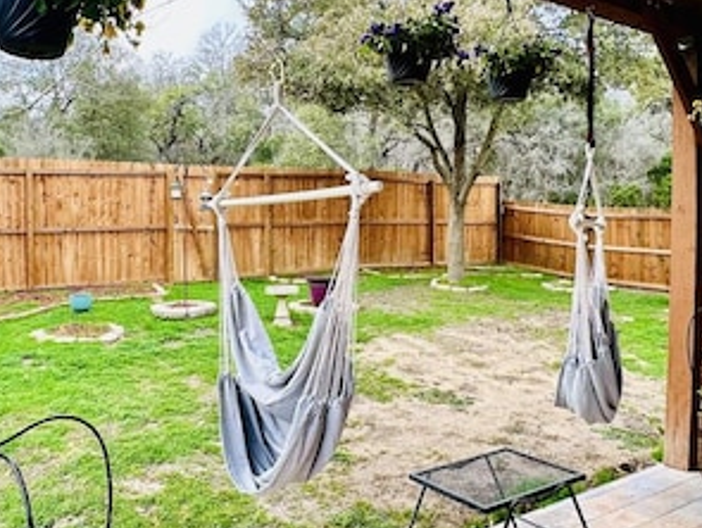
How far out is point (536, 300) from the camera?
8212 mm

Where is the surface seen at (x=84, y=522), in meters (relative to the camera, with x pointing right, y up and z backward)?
(-1.11, -1.06, -2.62)

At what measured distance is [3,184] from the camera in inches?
262

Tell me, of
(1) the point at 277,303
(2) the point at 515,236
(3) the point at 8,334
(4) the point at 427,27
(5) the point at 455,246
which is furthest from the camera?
(2) the point at 515,236

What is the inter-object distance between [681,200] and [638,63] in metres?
6.07

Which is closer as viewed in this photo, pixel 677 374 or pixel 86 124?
pixel 677 374

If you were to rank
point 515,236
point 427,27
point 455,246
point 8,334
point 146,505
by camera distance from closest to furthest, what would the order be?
point 427,27, point 146,505, point 8,334, point 455,246, point 515,236

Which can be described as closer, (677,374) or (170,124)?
(677,374)

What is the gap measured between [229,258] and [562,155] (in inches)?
492

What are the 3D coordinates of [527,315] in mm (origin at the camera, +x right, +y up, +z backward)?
(1880, -544, -7365)

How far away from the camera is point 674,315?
333 cm

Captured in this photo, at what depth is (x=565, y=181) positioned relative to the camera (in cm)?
1365

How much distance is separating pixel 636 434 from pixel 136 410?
9.72ft

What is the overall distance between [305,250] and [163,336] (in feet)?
12.4

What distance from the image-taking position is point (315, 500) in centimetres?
303

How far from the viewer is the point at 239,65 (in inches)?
354

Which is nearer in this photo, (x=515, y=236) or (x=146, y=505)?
(x=146, y=505)

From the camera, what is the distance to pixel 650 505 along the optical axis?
2912 mm

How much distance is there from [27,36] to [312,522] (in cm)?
230

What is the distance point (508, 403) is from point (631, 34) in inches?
247

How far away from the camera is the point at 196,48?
11621 millimetres

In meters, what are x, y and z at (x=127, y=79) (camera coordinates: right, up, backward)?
(-3.51, 2.88, -9.73)

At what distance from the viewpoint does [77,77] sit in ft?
30.3
